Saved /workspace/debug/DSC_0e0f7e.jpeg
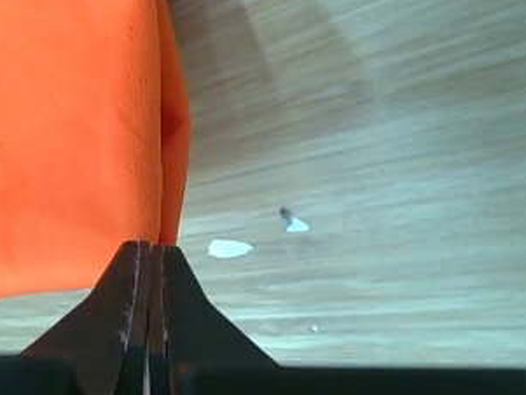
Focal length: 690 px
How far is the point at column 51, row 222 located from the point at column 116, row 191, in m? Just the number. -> 0.037
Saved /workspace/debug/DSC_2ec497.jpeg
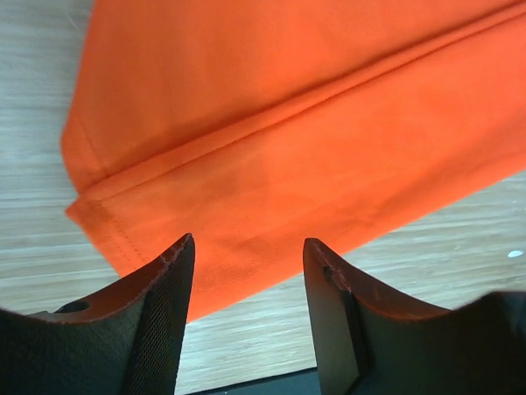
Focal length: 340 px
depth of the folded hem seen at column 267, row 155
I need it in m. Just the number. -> 0.187
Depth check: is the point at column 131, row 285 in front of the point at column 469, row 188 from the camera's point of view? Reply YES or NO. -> YES
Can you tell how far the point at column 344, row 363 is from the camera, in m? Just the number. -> 0.084
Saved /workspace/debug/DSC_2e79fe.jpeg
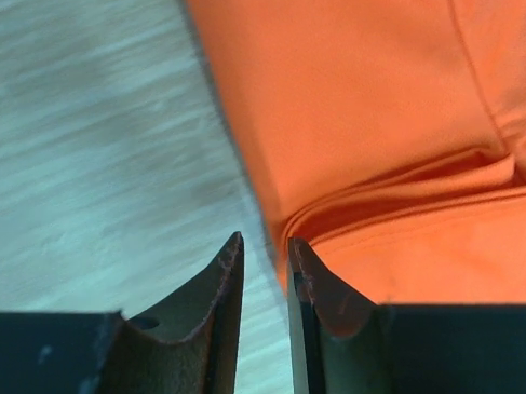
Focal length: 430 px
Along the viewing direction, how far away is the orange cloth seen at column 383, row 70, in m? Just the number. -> 0.164
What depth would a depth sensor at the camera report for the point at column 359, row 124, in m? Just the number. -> 0.170
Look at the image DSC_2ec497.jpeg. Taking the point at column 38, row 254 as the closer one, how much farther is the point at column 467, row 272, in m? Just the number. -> 0.117
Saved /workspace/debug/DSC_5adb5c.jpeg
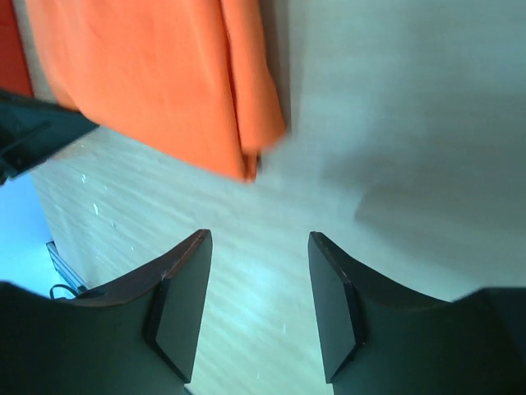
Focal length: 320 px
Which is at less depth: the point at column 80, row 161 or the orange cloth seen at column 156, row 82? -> orange cloth seen at column 156, row 82
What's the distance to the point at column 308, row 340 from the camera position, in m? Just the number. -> 0.212
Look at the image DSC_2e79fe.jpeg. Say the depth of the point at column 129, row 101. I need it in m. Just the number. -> 0.151
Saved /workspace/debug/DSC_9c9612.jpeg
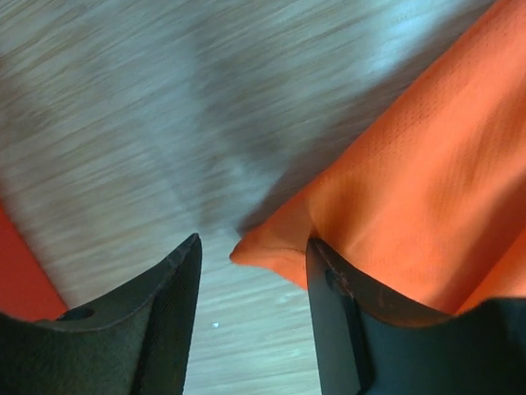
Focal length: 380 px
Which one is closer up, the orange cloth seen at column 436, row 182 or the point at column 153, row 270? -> point at column 153, row 270
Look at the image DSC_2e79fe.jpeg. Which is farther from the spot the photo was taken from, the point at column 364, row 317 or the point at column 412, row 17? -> point at column 412, row 17
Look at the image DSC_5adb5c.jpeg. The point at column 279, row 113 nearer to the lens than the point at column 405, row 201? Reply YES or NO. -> NO
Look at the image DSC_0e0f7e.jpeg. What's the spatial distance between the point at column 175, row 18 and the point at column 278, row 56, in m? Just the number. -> 0.034
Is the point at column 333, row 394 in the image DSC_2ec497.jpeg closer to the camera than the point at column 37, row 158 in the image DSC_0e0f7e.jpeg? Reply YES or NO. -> YES
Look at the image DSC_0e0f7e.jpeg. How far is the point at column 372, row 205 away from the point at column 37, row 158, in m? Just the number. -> 0.111
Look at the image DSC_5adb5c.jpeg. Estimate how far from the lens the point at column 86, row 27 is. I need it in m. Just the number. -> 0.210
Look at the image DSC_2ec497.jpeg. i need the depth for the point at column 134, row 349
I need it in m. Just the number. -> 0.071
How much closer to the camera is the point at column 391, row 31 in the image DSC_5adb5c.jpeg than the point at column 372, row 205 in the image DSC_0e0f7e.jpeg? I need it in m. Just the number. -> 0.072
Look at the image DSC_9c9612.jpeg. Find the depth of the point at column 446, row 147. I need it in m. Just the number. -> 0.116
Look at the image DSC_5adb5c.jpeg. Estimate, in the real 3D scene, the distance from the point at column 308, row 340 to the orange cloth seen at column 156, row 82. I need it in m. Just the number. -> 0.187
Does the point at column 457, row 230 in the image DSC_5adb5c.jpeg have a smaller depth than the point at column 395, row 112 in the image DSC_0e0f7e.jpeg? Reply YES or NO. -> YES
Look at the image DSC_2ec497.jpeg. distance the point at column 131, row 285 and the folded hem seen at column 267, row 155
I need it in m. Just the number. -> 0.115
